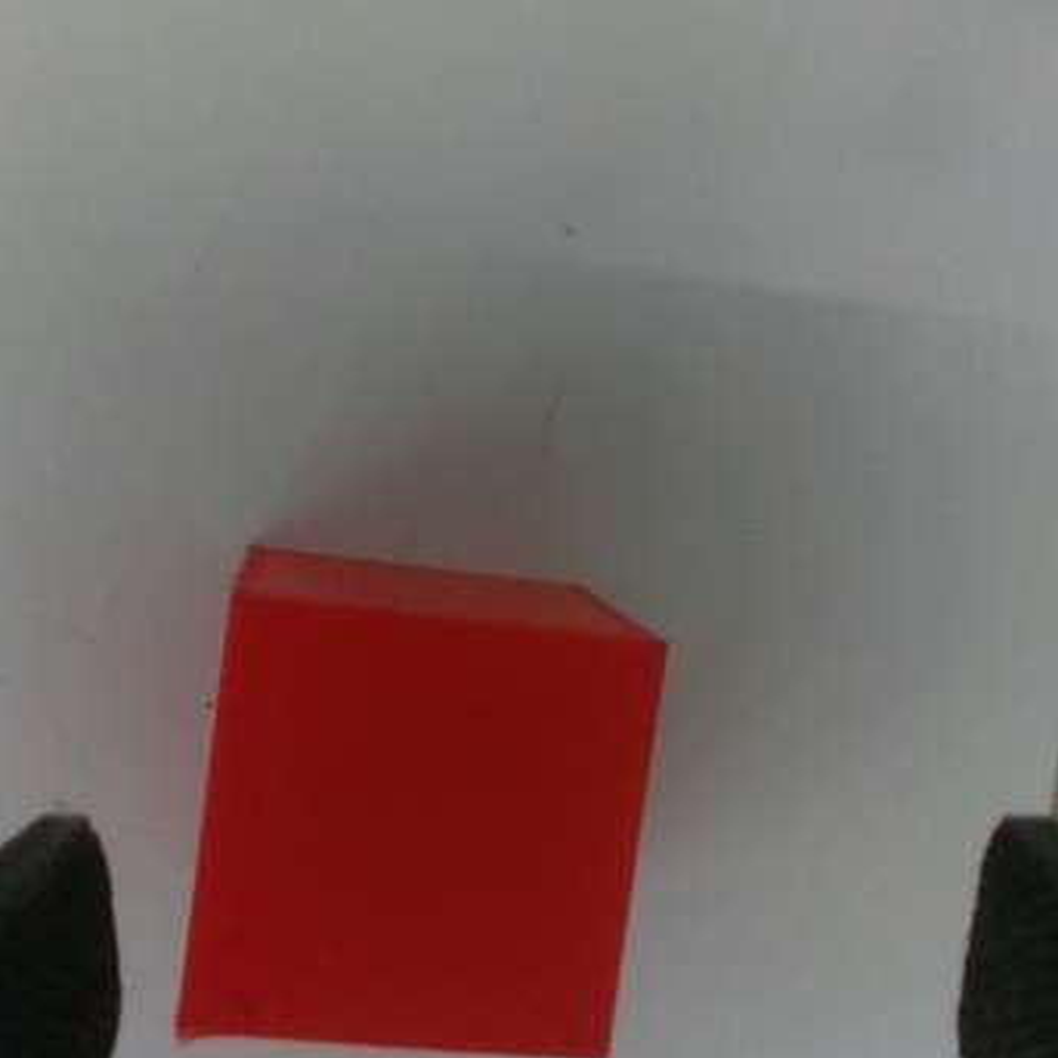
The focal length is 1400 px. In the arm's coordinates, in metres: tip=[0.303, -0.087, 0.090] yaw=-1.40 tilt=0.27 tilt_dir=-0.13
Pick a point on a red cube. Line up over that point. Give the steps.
Red cube: pixel (419, 796)
Going straight down, the gripper lands at: (506, 819)
Offset right in the picture ≈ -0.009 m
Offset up in the picture ≈ 0.003 m
Picture right, in the arm's axes = (cos(yaw), sin(yaw)) = (cos(-1.40), sin(-1.40)) = (0.170, -0.985)
Picture up, in the arm's axes = (-sin(yaw), cos(yaw)) = (0.985, 0.170)
Move = offset right × picture right + offset up × picture up = -0.009 × (0.170, -0.985) + 0.003 × (0.985, 0.170) = (0.001, 0.009) m
Target = tip + move = (0.303, -0.087) + (0.001, 0.009) = (0.304, -0.078) m
Length of the move = √(0.001² + 0.009²) = 0.009 m
Already lined up (within 0.02 m)? 0.009 < 0.02, so yes
